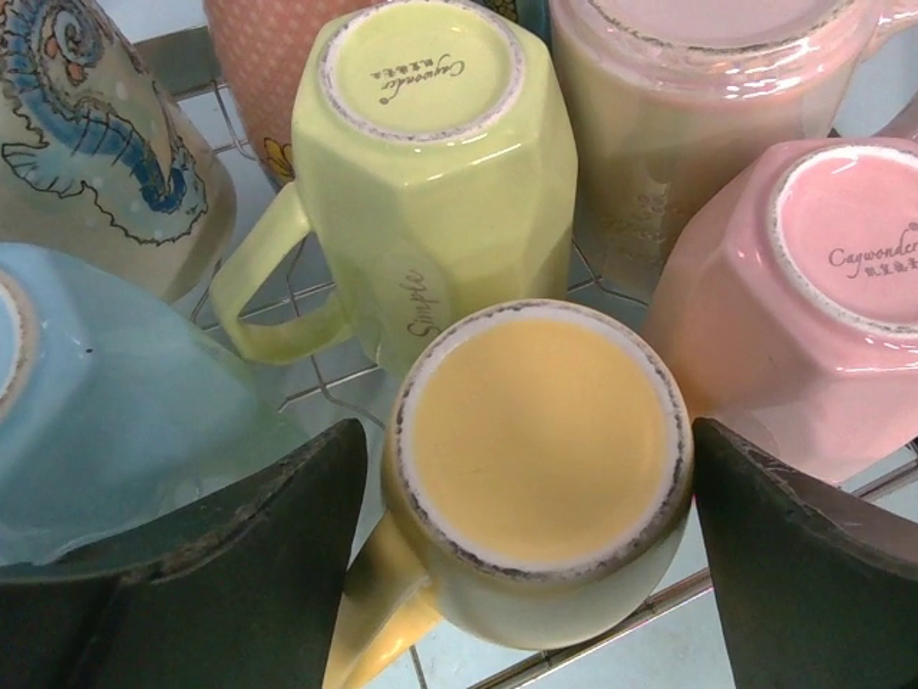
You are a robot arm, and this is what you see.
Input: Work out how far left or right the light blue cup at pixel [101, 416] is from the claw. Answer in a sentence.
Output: It's 8.2 cm to the left.
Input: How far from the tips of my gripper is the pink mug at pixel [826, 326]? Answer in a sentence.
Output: It measures 6.9 cm.
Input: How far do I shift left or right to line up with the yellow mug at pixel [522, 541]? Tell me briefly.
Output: 0.1 cm to the left.
